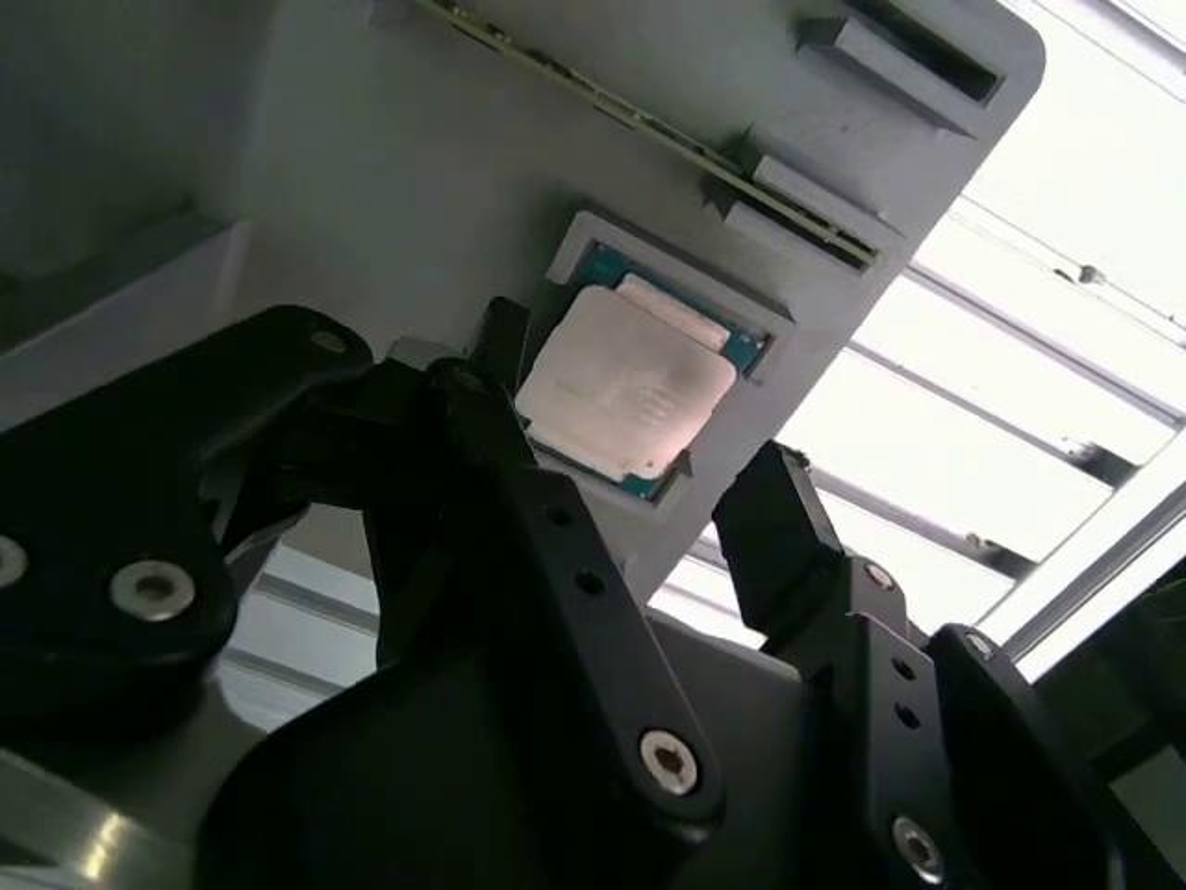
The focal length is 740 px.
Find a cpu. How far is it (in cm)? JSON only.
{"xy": [629, 388], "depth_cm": 17.5}
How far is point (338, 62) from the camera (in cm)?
15.5
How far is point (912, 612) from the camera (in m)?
0.238
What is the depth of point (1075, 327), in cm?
18.8
